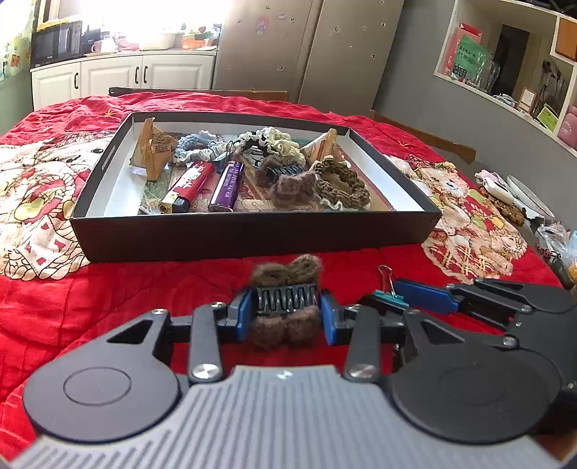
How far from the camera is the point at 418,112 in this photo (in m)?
1.18

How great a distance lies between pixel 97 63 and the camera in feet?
3.67

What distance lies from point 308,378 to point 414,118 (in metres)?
1.47

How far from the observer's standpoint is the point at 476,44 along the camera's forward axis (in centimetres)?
76.5

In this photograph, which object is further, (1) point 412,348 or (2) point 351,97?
(2) point 351,97

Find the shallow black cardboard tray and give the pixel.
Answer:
(252, 235)

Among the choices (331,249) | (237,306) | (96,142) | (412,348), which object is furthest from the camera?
(96,142)

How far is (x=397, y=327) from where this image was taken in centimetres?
8.9

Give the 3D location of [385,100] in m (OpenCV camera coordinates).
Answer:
(0.594, -0.773, 1.395)

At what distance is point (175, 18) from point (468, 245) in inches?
83.92

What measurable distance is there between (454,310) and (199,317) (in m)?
0.16

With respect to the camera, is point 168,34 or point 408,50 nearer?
point 408,50

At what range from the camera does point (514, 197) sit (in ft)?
1.84

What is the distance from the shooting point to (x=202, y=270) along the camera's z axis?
0.588 feet

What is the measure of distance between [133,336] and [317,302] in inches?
3.78

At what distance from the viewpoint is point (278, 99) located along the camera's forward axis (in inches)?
23.68

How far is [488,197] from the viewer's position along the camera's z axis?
48.3 centimetres

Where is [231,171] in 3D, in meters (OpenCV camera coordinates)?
(-0.053, -0.056, 0.251)
